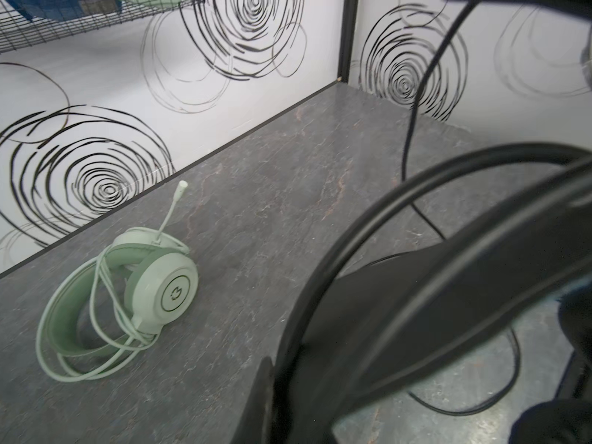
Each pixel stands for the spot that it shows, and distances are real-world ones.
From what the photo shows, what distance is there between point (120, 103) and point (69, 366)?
43.5 cm

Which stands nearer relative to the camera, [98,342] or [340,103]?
[98,342]

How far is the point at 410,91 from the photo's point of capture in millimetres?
736

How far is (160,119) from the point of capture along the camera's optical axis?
1.761 feet

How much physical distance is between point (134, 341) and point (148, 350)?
39 millimetres

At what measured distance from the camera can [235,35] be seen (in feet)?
1.84

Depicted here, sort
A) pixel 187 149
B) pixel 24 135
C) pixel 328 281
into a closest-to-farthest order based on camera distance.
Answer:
pixel 328 281, pixel 24 135, pixel 187 149

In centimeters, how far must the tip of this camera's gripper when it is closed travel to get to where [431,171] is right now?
8.1

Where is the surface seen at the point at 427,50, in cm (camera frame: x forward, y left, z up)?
(65.6, -33.3, 41.0)

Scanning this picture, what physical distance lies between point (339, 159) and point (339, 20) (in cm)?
44.1

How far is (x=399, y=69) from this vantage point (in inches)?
28.73

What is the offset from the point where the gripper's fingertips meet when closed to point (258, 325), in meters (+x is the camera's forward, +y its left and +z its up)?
(0.279, 0.052, -0.095)

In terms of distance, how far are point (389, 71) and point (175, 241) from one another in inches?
29.22

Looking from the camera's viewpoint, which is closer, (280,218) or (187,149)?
(280,218)

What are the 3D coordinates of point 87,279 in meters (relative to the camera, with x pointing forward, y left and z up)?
(0.375, 0.331, -0.085)

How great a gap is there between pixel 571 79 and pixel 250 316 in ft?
2.38

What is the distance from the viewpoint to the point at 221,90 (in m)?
0.60

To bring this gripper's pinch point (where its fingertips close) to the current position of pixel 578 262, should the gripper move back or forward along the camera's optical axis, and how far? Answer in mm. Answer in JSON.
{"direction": "back", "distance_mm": 36}

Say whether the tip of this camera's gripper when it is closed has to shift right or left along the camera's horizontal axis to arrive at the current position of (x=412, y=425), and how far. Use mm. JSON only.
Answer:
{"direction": "right", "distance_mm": 144}

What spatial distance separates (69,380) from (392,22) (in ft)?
3.15

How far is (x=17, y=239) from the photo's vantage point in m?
0.46

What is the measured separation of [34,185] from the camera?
44.2 cm

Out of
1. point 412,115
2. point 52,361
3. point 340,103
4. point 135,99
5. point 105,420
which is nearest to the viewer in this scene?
point 105,420

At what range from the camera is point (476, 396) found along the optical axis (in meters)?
0.32

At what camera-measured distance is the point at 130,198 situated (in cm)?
56.6

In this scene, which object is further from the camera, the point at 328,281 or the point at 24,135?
the point at 24,135

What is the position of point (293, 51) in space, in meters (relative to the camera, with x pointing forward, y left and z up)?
(0.685, 0.008, 0.436)
